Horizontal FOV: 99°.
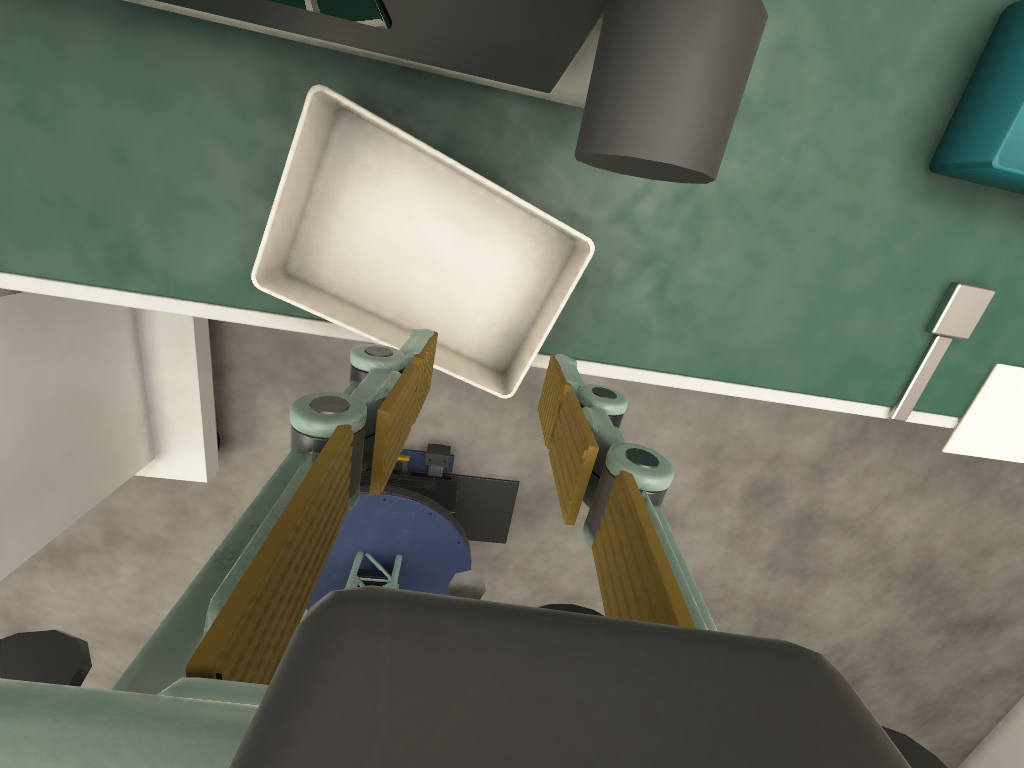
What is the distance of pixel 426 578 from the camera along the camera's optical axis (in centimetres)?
119.7

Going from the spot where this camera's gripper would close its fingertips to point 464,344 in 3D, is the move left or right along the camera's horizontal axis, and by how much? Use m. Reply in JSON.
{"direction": "left", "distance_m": 0.026}

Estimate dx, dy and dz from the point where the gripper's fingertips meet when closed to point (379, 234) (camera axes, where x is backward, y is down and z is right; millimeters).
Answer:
(-99, -106, -81)

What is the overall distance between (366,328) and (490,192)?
12.4cm

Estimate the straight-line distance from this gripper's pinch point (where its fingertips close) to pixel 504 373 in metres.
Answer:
0.139

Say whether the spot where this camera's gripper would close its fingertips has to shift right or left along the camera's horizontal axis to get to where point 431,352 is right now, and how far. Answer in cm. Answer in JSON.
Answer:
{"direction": "left", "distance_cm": 2.7}

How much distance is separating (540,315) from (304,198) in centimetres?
17.4

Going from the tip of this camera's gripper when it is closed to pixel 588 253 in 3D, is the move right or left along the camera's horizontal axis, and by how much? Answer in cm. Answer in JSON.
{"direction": "right", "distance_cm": 5.9}

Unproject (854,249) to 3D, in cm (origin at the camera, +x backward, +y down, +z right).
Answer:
(-33.6, -10.3, 26.2)

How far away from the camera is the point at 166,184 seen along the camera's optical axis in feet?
0.936

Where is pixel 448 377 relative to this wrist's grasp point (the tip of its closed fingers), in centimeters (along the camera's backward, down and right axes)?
(-105.2, -2.2, -17.1)

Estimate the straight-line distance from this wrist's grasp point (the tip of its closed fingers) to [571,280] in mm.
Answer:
117

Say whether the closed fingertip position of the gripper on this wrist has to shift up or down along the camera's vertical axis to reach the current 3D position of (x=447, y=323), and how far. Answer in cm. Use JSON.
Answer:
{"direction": "up", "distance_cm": 4.9}

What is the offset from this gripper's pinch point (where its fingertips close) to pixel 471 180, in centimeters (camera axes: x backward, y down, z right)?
(-8.8, -13.9, -1.6)

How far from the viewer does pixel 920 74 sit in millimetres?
294

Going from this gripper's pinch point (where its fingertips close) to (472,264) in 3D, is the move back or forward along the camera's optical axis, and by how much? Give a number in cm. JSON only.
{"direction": "forward", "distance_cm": 11.1}

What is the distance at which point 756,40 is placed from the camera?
0.116 metres

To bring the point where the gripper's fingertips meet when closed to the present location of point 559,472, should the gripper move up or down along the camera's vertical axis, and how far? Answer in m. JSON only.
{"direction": "down", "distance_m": 0.031}

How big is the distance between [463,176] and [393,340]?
0.119m

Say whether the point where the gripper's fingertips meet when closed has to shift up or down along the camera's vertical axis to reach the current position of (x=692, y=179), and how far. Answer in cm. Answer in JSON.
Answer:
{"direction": "up", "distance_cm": 6.7}
